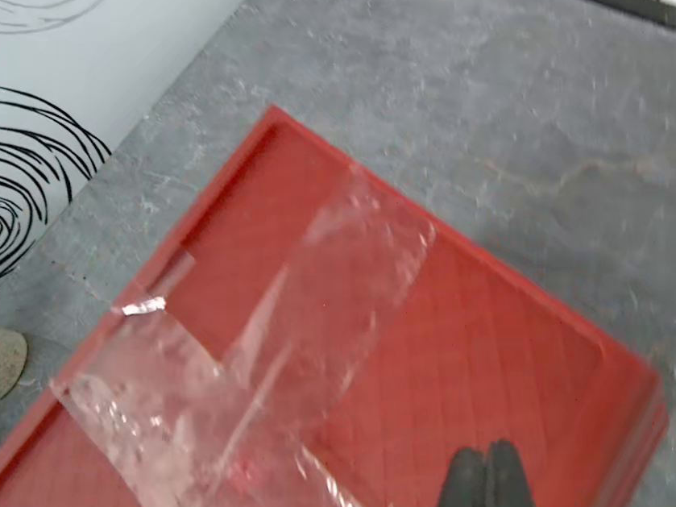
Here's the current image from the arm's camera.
How far off is the spot at [524, 446] from whoever took this picture (cm)? Number only. Answer: 15.2
Please determine whether the spot at [140, 86] is closer to the camera than the spot at [138, 202]. Answer: no
Give the depth of the spot at [362, 246] relative to the camera. In cm, please. Number only. Answer: 19.8
Which one is less deep in the scene, the spot at [214, 300] or the spot at [351, 6]? Answer: spot at [214, 300]
What's the as-the-crow-flies distance from the spot at [524, 446] to the spot at [351, 6] (cm)? Number only. Answer: 52.2
Give the depth of the spot at [358, 51] relative to the camera. In cm, please. Number only. Answer: 55.0
Report the point-to-point distance between the spot at [140, 86] and the spot at [214, 300]. In cm, please. Number only. Answer: 58.9
